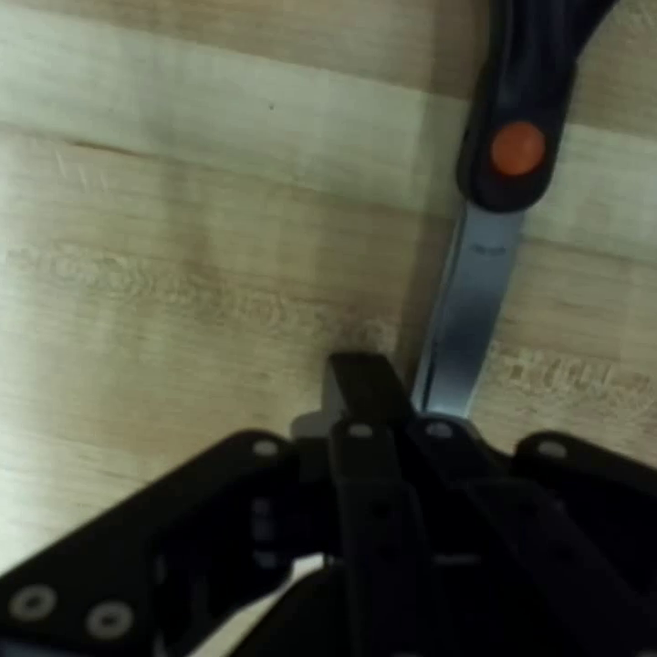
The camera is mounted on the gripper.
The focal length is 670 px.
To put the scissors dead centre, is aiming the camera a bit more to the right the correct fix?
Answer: Yes.
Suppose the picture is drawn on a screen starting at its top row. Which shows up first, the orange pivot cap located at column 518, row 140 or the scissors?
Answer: The scissors.
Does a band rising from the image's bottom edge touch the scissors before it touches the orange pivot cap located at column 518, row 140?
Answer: No.
